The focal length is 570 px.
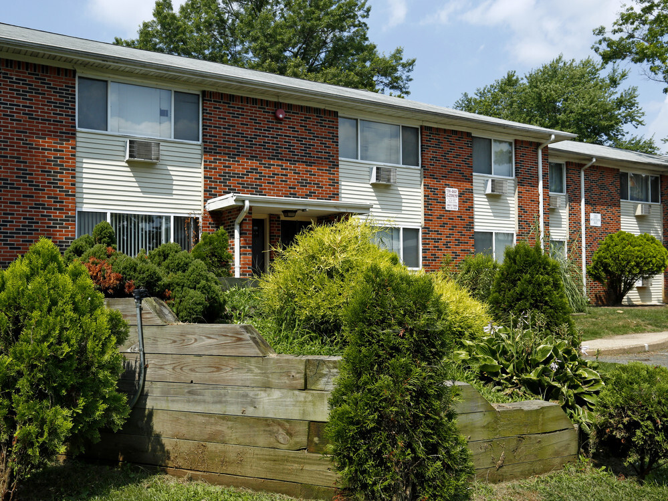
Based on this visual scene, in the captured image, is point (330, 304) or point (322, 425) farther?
point (330, 304)

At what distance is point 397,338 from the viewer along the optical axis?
3.19m

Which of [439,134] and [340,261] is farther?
[439,134]

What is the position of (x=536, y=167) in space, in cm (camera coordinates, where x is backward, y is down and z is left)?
(-1860, -266, -647)

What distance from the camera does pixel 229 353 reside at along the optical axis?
4016mm

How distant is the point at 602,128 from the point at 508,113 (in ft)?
20.7

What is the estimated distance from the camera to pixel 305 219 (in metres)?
14.2

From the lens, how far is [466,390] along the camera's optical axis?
13.0 ft

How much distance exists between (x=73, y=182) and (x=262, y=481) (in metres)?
9.07

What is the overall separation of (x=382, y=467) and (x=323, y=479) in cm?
66

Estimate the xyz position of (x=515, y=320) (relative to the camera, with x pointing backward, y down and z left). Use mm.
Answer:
(-7191, 862, -2249)

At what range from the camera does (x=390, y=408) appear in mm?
3102

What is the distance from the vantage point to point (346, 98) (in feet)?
45.4

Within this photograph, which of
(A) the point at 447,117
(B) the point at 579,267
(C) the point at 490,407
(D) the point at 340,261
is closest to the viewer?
(C) the point at 490,407

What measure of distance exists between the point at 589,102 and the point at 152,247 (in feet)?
116

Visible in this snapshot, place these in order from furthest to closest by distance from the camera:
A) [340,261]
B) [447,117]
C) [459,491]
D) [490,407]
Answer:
[447,117]
[340,261]
[490,407]
[459,491]

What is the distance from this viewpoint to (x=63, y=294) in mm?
3535

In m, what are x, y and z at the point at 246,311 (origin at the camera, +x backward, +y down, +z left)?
(-5.49, 0.59, 0.85)

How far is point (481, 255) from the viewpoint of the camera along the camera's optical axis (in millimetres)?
14880

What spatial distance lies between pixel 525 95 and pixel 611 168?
21.2 m

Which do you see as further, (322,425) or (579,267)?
(579,267)

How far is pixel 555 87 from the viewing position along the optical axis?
3902 centimetres

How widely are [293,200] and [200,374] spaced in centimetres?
840
